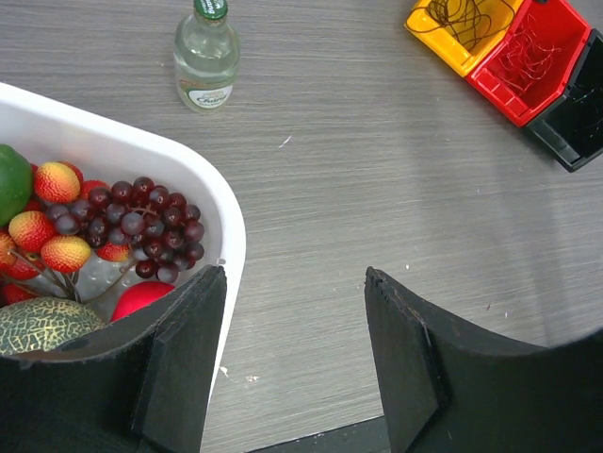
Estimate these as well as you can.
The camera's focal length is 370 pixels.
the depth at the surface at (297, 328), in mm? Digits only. 465
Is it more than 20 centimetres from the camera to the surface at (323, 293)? yes
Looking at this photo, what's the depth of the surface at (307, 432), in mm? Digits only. 455
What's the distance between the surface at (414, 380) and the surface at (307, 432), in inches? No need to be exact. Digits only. 17
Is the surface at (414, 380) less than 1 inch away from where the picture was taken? no
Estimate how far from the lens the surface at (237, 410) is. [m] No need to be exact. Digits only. 0.43
